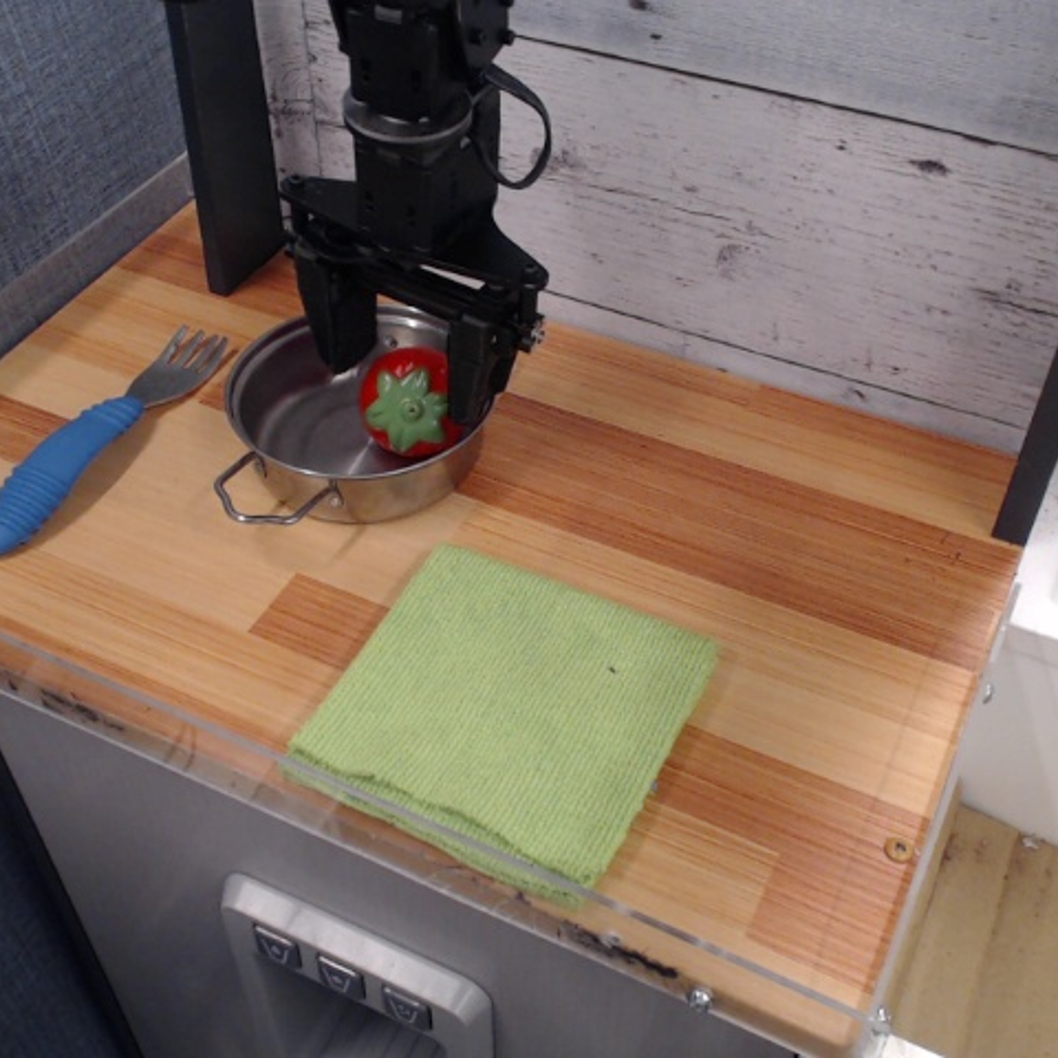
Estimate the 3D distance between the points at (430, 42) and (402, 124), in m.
0.03
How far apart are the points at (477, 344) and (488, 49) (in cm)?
9.2
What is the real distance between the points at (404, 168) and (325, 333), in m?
0.08
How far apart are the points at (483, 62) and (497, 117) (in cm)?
3.6
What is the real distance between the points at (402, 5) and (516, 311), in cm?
10.3
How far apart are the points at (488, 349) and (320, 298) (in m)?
0.07
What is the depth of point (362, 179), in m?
0.43
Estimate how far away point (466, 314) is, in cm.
43.9
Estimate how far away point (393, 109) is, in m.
0.40
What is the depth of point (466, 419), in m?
0.47
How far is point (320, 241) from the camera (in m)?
0.46
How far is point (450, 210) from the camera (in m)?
0.43
